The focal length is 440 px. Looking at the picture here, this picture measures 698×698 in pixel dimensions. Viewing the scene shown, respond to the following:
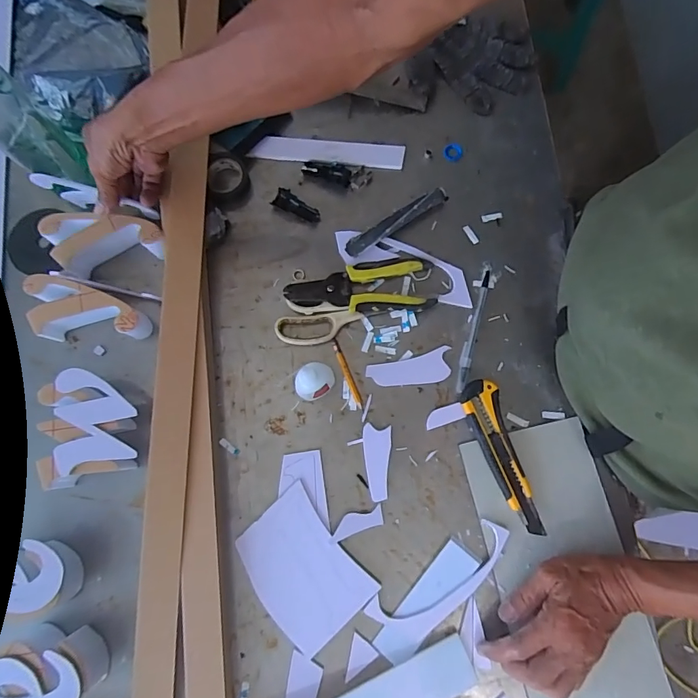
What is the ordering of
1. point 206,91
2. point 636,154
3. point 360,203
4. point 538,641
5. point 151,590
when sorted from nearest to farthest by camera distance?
point 206,91, point 538,641, point 151,590, point 360,203, point 636,154

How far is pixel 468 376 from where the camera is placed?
50.3 cm

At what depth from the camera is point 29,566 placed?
435 millimetres

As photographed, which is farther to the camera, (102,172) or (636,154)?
(636,154)

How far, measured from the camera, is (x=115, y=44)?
587 mm

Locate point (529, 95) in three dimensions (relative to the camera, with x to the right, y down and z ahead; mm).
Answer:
(239, -337, 585)

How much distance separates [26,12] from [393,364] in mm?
702

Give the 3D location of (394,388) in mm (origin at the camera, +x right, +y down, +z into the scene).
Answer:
(52, 46, 505)

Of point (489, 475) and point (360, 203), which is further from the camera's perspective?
point (360, 203)

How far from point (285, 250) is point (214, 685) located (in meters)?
0.475

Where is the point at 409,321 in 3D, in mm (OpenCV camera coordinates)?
(72, -32, 521)

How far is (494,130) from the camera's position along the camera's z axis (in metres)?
0.574

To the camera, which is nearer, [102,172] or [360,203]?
[102,172]

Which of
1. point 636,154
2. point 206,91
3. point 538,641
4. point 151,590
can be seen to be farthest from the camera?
point 636,154

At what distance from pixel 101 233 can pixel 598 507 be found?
63.1cm

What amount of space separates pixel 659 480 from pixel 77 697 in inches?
23.62

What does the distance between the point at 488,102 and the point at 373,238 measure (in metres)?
0.247

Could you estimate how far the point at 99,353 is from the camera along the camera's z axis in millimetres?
521

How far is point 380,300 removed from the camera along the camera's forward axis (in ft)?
1.674

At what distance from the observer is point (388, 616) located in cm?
45.5

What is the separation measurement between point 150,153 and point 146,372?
0.241 m

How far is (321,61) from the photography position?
33.0 centimetres

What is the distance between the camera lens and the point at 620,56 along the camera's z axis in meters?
1.318
